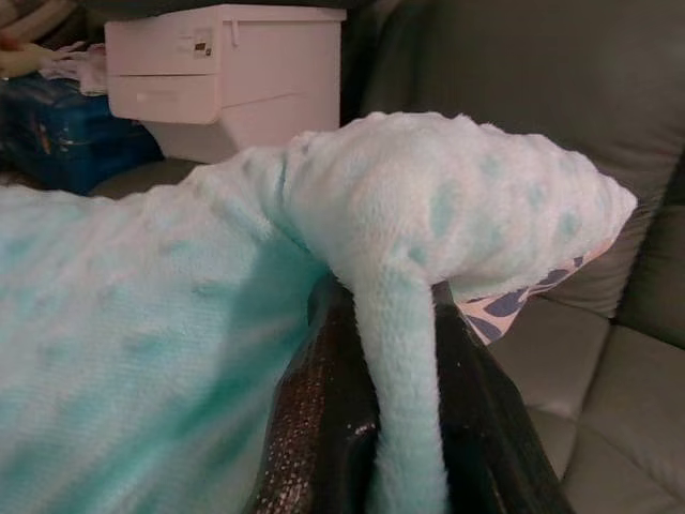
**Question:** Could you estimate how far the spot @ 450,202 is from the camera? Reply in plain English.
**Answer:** The estimated depth of the spot @ 450,202 from the camera is 0.077 m.

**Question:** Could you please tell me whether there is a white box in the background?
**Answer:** Yes, there is a white box in the background.

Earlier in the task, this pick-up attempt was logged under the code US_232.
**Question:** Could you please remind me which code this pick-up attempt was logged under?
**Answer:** The code US_232

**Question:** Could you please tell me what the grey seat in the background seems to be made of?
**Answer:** Leather or imitation leather

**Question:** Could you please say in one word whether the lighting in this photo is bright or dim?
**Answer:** Dim

